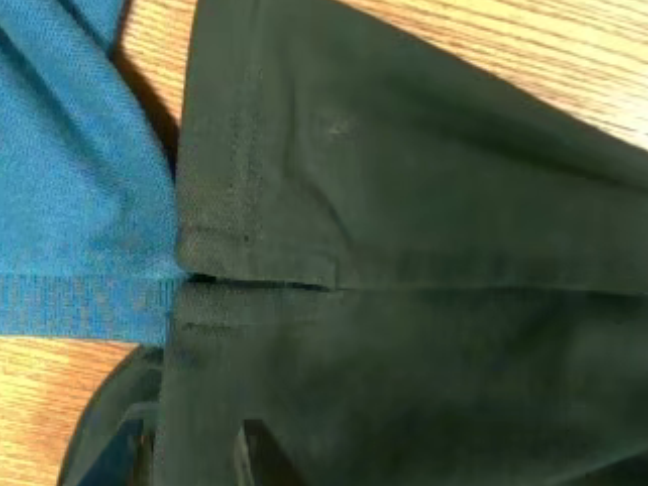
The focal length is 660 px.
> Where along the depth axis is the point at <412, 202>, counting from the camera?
It's roughly 19.4 cm from the lens.
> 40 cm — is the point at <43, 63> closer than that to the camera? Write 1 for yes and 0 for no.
1
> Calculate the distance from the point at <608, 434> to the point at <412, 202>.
Best guess: 9.9 cm.
